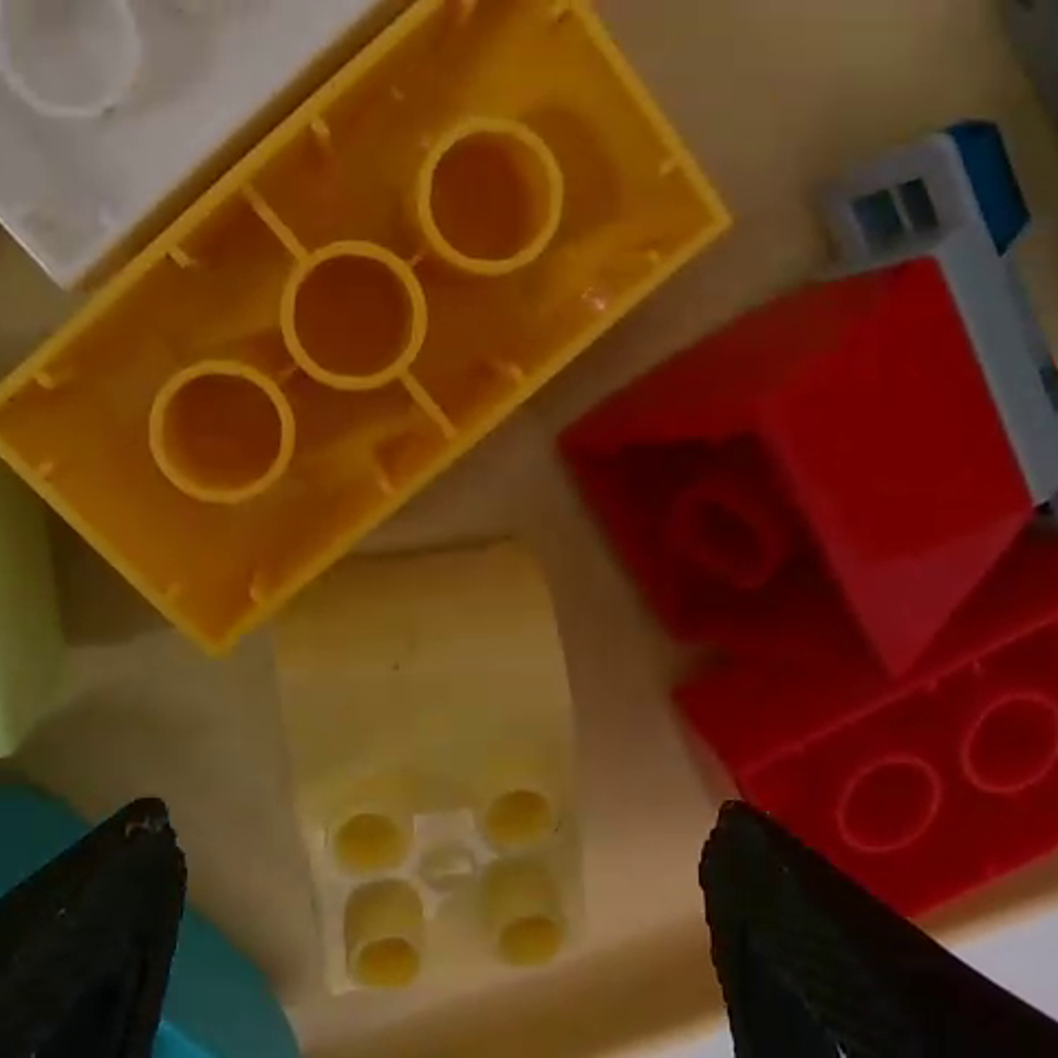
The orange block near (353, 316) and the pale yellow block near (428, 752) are 5 cm apart.
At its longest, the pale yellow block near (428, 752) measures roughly 5 cm.
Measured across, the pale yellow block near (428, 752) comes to 3 cm.
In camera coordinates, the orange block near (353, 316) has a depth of 8 cm.
